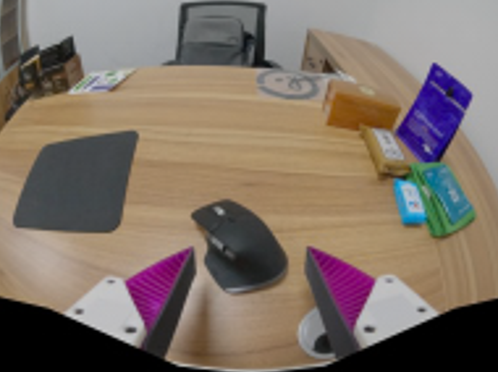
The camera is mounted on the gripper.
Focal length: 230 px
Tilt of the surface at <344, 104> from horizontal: 88°
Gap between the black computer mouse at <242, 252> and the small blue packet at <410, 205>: 19 cm
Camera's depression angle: 51°
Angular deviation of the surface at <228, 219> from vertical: 69°
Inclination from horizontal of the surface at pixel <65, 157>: 1°
